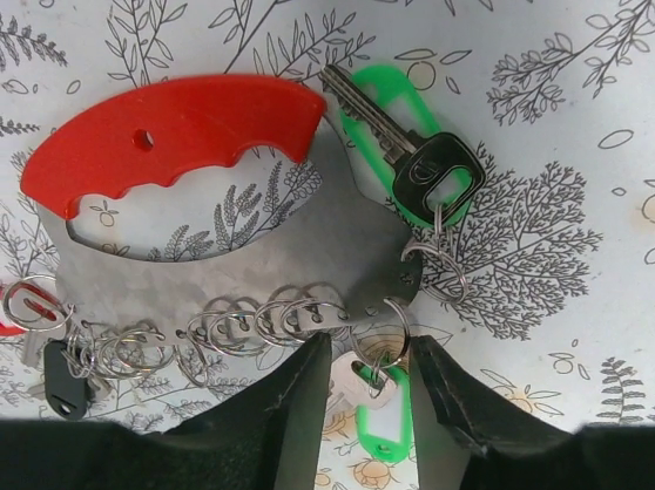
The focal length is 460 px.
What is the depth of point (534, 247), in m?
0.133
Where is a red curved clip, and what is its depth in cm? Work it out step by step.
Pixel: (176, 123)
Endpoints: (157, 84), (180, 177)
Apparent size = √((180 − 157)² + (177 − 84)²) = 96 px
Actual size ≈ 2.8 cm
Distance from the camera = focal length × actual size ÷ apparent size = 460 × 2.8 ÷ 96 = 13.4 cm
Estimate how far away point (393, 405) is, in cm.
17.4
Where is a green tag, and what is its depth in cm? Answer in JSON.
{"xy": [392, 84], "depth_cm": 12.0}
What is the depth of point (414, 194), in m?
0.130
